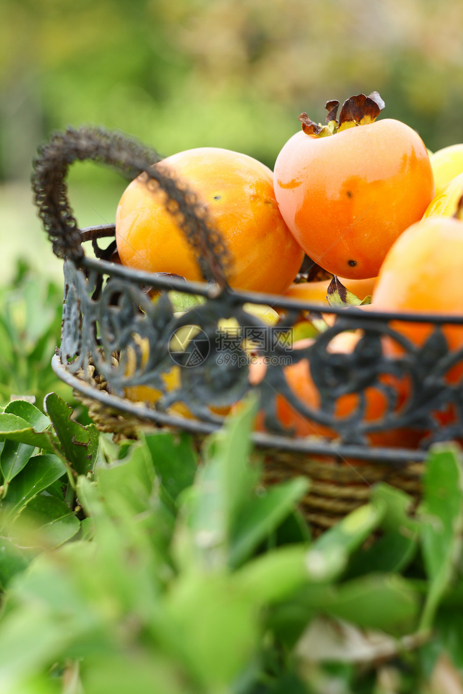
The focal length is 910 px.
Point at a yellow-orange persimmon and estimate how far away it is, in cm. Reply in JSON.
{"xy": [225, 211], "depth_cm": 37.1}
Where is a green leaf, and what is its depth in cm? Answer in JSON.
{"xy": [217, 494], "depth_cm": 24.5}
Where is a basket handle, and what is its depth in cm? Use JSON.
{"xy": [129, 169], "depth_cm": 32.6}
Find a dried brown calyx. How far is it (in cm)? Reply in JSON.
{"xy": [347, 115], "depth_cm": 37.4}
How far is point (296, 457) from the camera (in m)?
0.277
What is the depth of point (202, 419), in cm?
28.1
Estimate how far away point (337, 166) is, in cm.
35.7
